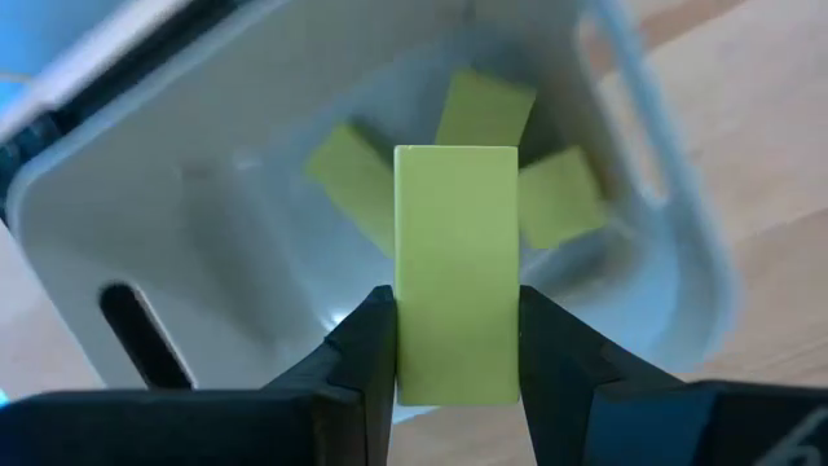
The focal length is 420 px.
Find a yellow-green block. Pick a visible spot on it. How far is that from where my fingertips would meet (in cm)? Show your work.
Where the fingertips would meet: at (455, 310), depth ≈ 11.0 cm
Yellow-green block: at (456, 181), depth ≈ 9.8 cm
Forward = object depth − fingertip depth = 9.8 − 11.0 = -1.2 cm
Right of the fingertips ≈ -0.1 cm
Down from the fingertips ≈ -3.2 cm
Distance = √(forward² + right² + down²) = √((-1.2)² + (-0.1)² + (-3.2)²) = 3.4 cm
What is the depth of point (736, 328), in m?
0.178
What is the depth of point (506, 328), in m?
0.095
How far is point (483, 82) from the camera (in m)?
0.149
